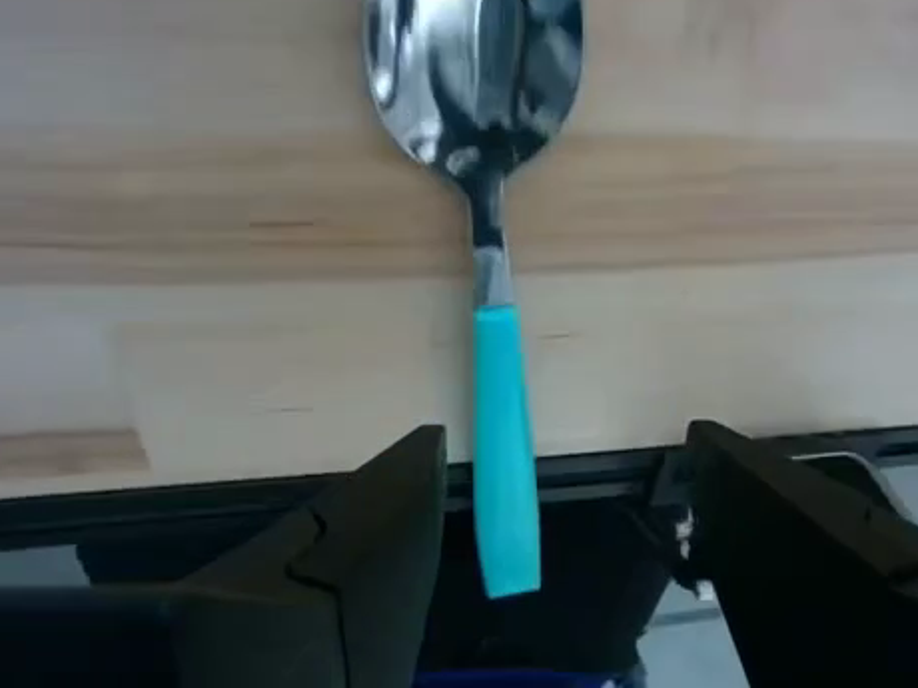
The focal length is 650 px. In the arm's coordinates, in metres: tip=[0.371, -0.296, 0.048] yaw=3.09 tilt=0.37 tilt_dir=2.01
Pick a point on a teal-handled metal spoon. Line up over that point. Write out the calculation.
Teal-handled metal spoon: pixel (489, 208)
Spot straight below the gripper: (515, 282)
Error right in the picture ≈ -0.005 m
Error up in the picture ≈ 0.018 m
Picture right, in the arm's axes = (cos(yaw), sin(yaw)) = (cos(3.09), sin(3.09)) = (-0.999, 0.052)
Picture up, in the arm's axes = (-sin(yaw), cos(yaw)) = (-0.052, -0.999)
Move = error right × picture right + error up × picture up = -0.005 × (-0.999, 0.052) + 0.018 × (-0.052, -0.999) = (0.004, -0.018) m
Target = tip + move = (0.371, -0.296) + (0.004, -0.018) = (0.375, -0.314) m
Distance to move = √(0.004² + (-0.018)²) = 0.018 m
Already lined up (within 0.02 m)? 0.018 < 0.02, so yes
